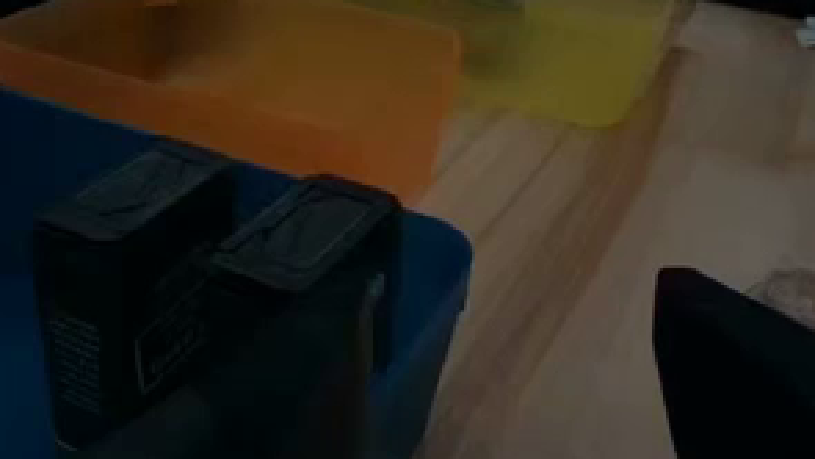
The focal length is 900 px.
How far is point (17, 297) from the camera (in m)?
0.338
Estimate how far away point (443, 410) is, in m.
0.311
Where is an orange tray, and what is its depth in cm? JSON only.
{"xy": [299, 81], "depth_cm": 47.8}
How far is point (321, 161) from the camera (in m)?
0.368
